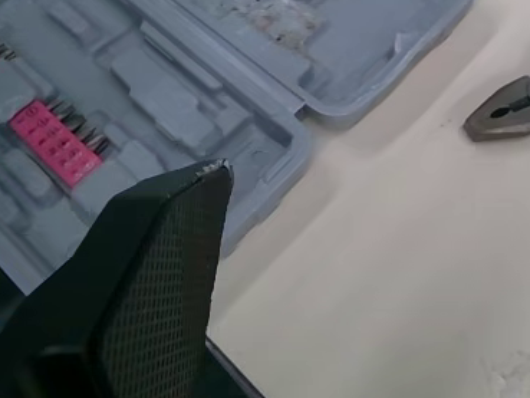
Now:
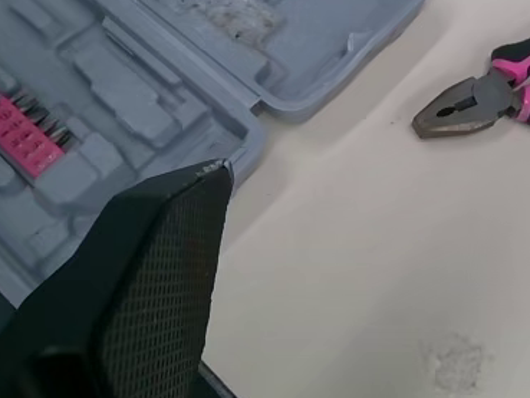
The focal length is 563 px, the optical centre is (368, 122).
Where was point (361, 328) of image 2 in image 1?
[418, 346]
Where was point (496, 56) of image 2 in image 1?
out of view
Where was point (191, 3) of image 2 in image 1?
[230, 7]
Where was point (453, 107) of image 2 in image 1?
[507, 107]
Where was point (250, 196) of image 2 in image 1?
[296, 204]
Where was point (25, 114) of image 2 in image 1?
[62, 121]
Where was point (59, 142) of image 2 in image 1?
[97, 150]
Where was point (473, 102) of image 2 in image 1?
[528, 102]
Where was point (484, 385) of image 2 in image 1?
out of view
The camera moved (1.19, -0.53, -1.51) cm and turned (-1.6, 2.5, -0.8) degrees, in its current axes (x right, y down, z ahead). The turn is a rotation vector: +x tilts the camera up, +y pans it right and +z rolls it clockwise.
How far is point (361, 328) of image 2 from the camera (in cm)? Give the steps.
Match in image 1: (418, 346)
Lens distortion: small
With the camera's turn undone = (418, 346) rotated by (1.6, -2.5, 0.8) degrees = (390, 328)
Shift in x = 390 - 361 = 29 px
Pixels from centre = 390 - 368 = 22 px
Depth = (focal length * move right - pixels from centre * move ahead) / shift = (563 * 1.19 - 22 * (-1.51)) / 29 = (669.97 - (-33.22)) / 29 = 703.19 / 29 = 24.2 cm
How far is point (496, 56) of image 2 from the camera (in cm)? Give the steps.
Match in image 1: out of view, so can't triangulate
Depth by eye: about 29.3 cm
